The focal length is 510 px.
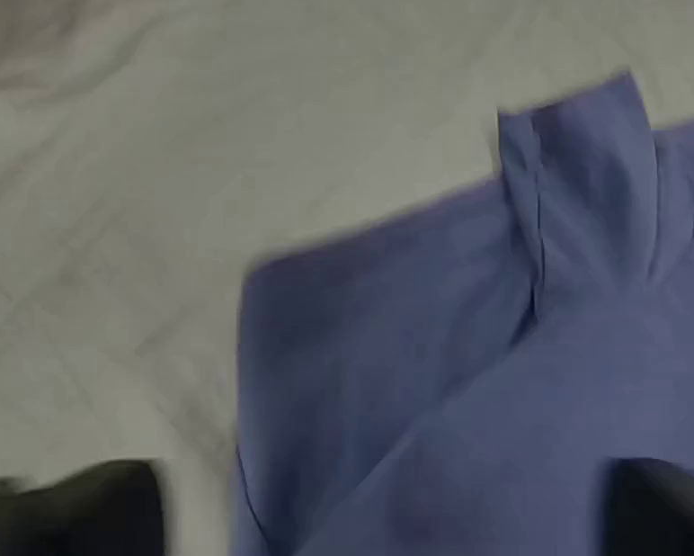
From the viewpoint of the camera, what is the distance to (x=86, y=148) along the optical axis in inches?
11.00

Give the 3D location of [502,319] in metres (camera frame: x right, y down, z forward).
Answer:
(0.077, 0.022, 0.246)

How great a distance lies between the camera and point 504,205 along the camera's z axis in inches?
11.40

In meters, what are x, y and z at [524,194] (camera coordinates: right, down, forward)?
(0.106, -0.049, 0.289)

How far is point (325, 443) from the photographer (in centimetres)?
20.1

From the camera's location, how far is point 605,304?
10.08 inches

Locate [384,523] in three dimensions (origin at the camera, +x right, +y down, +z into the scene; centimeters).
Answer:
(1.3, 9.4, 18.2)

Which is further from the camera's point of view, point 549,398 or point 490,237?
point 490,237

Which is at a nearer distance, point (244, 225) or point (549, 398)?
point (549, 398)

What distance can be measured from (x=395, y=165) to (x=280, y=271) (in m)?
0.103

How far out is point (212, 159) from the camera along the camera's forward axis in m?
0.285

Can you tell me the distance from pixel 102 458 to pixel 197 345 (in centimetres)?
6.5

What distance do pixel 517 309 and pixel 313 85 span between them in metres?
0.206

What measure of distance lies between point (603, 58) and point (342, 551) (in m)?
0.480

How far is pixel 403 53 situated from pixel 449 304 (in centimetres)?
23.0

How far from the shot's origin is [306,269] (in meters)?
0.249

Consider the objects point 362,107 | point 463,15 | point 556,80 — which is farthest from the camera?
point 463,15

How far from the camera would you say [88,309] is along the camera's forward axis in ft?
0.727

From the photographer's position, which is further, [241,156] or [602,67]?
[602,67]

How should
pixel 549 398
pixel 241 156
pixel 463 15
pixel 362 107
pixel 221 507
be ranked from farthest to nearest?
1. pixel 463 15
2. pixel 362 107
3. pixel 241 156
4. pixel 549 398
5. pixel 221 507

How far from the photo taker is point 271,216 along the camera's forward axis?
0.266m

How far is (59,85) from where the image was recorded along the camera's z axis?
0.312 metres

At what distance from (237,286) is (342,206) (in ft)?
0.244
